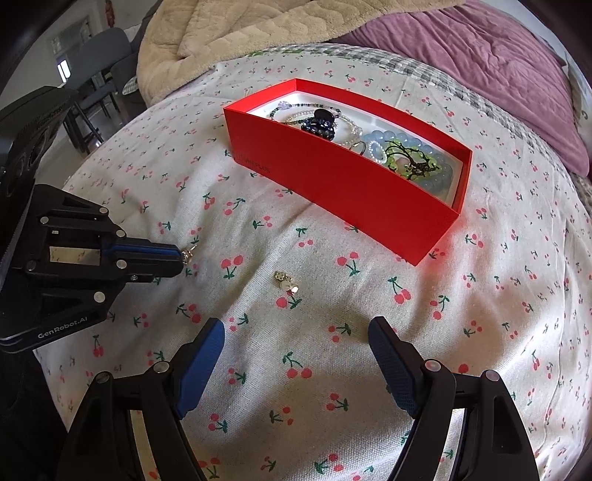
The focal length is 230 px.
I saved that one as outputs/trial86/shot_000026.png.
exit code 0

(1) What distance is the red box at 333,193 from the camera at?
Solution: About 0.143 meters
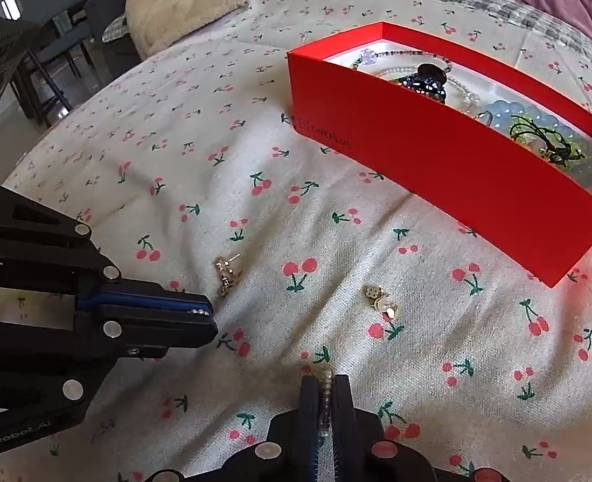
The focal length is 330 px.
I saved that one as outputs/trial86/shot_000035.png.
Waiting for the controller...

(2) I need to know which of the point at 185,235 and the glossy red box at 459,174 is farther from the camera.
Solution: The point at 185,235
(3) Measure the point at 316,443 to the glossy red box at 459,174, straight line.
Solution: About 0.124 meters
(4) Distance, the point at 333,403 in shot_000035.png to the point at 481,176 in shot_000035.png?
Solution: About 0.110 meters
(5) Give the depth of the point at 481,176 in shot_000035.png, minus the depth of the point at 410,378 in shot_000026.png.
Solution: 0.061 meters
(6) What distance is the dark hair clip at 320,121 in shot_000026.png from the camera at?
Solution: About 0.138 meters
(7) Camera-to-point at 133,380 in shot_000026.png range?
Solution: About 0.061 meters
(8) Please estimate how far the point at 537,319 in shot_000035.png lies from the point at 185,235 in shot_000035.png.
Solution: About 0.173 meters
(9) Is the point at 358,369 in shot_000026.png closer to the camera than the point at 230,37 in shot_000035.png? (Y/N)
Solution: Y
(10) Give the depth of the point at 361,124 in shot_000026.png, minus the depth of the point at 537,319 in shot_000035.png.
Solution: 0.047 meters
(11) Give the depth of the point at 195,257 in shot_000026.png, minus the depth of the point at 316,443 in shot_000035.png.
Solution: 0.070 meters
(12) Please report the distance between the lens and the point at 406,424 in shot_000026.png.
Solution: About 0.076 meters
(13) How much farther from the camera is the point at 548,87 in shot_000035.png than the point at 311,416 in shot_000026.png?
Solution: 0.042 meters
